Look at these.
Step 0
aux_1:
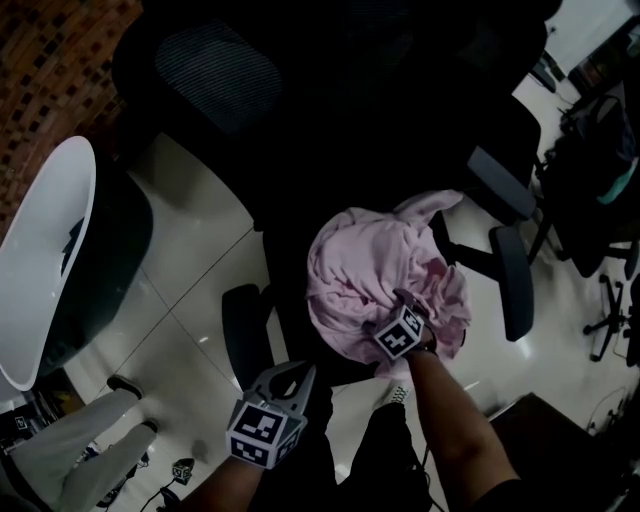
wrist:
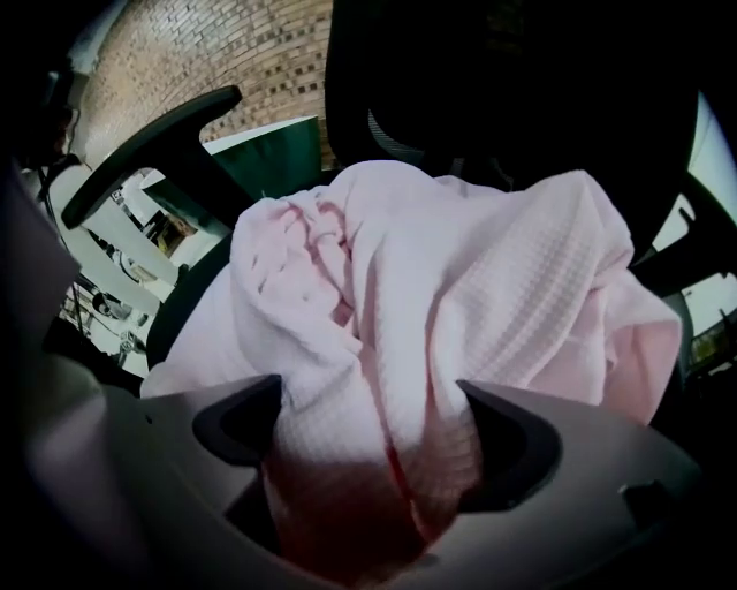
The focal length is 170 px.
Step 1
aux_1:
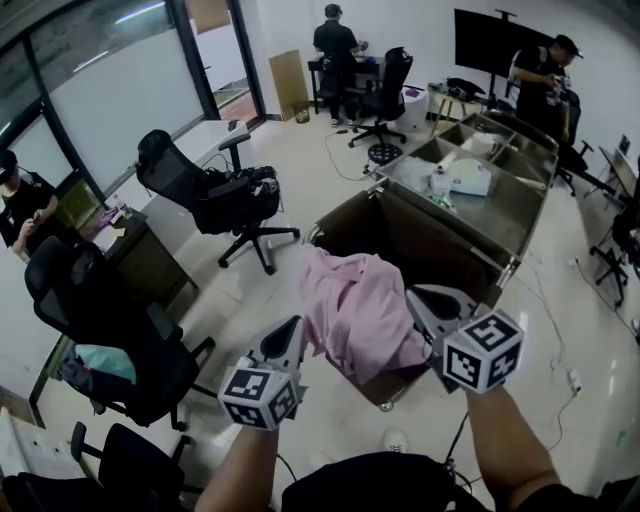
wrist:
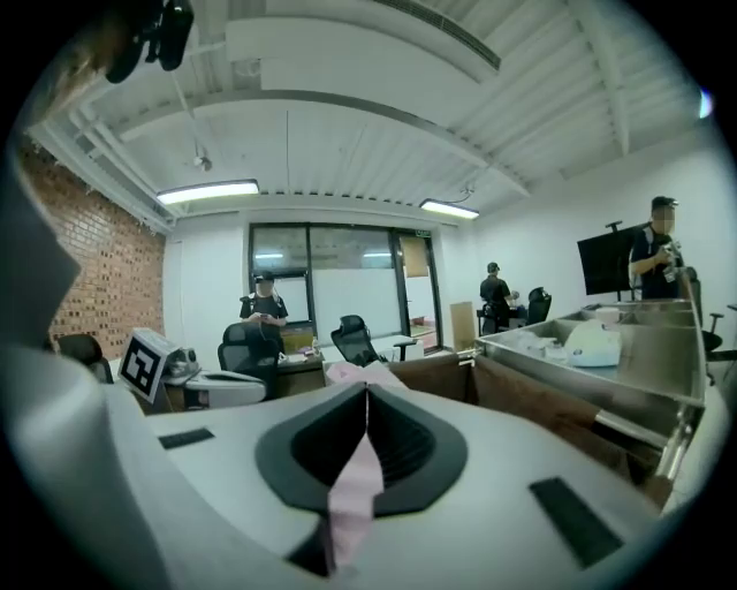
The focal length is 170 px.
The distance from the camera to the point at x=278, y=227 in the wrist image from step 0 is 119 mm.
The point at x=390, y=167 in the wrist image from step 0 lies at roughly 136 mm from the camera.
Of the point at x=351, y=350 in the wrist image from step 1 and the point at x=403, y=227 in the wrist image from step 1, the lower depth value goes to the point at x=351, y=350 in the wrist image from step 1.
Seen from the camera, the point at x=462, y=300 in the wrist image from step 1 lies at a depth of 3502 mm.
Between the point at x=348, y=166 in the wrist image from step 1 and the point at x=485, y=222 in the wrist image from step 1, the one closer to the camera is the point at x=348, y=166 in the wrist image from step 1.
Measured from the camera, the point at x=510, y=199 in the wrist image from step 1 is 2528 mm away.
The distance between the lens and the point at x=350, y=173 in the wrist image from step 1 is 2111 mm.
